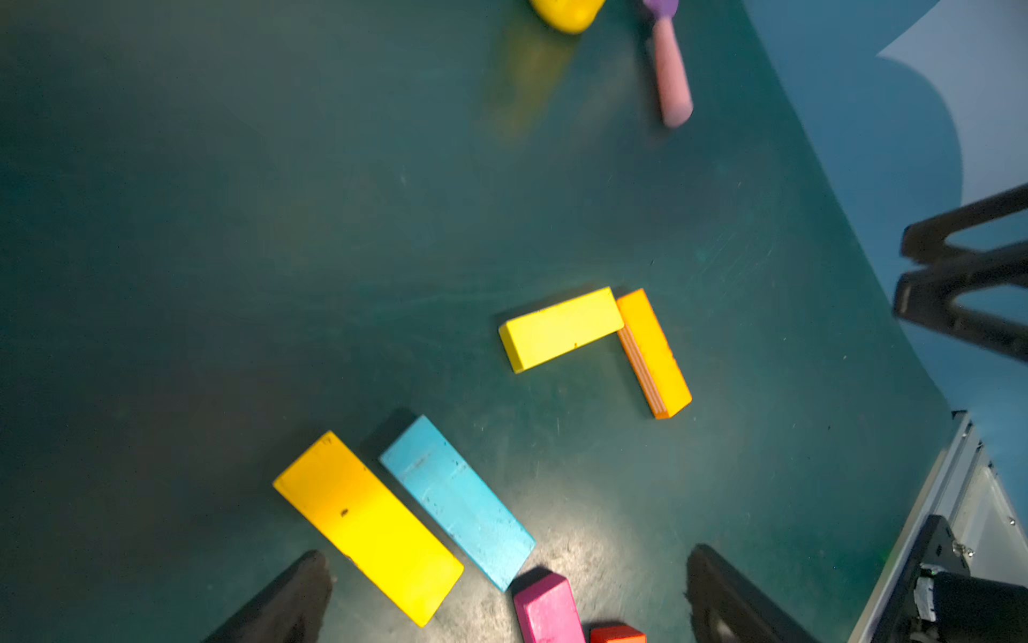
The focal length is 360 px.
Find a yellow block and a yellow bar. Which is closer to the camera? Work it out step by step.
Yellow block: pixel (326, 483), depth ≈ 15.8 cm
Yellow bar: pixel (644, 340), depth ≈ 24.9 cm
Comparison: 15.8 < 24.9
Answer: yellow block
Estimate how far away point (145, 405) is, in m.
0.148
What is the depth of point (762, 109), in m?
0.420
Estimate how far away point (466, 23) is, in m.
0.259
